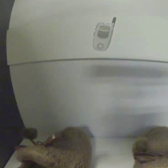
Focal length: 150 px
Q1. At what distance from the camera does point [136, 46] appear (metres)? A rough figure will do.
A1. 0.19 m or so.

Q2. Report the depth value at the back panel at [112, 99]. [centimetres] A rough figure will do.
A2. 22 cm or so.

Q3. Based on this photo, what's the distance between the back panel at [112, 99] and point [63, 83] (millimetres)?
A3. That's roughly 81 mm.

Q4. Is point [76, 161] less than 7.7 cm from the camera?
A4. Nope

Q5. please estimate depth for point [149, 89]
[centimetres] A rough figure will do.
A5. Roughly 20 cm.

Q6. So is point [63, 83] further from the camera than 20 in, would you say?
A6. Nope

